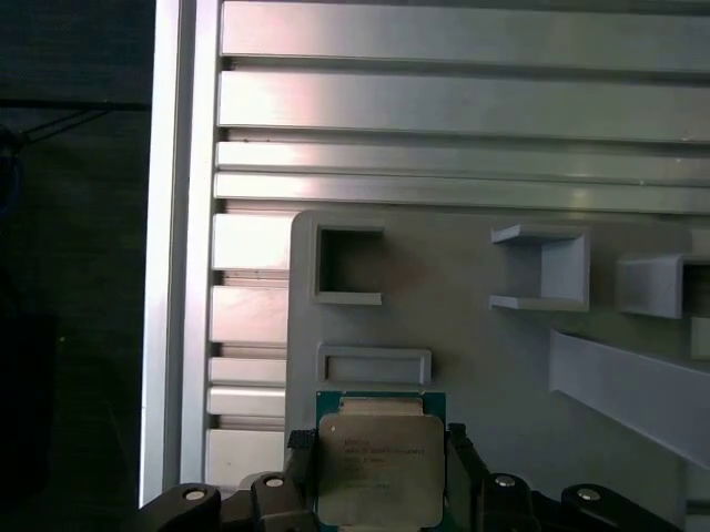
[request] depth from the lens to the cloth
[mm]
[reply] I don't see the cloth anywhere in the frame.
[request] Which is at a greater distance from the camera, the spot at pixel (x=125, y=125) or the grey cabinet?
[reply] I'd need a view that shows the grey cabinet, and this one doesn't.
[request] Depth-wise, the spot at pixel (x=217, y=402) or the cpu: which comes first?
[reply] That would be the cpu.
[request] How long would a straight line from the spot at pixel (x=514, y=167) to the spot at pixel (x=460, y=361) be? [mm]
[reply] That's roughly 111 mm.
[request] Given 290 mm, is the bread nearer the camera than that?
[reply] I'd need a view that shows the bread, and this one doesn't.
